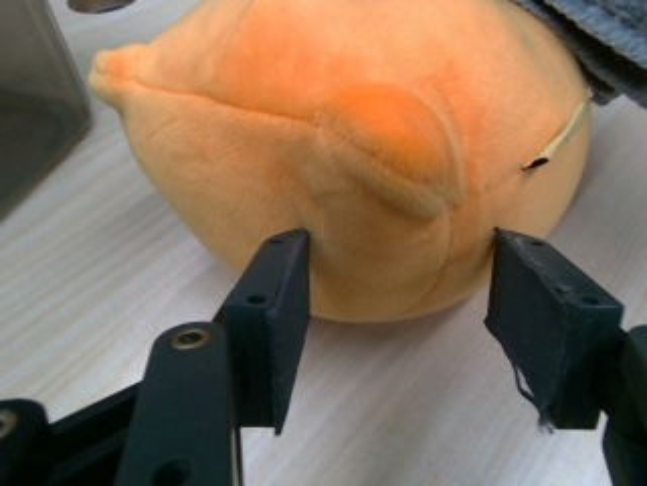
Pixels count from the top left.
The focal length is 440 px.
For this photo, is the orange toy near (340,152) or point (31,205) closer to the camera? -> the orange toy near (340,152)
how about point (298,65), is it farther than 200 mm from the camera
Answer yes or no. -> no
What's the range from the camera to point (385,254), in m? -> 0.12 m
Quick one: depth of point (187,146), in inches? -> 5 in
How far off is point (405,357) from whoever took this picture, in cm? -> 15 cm
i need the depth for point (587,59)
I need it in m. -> 0.12 m
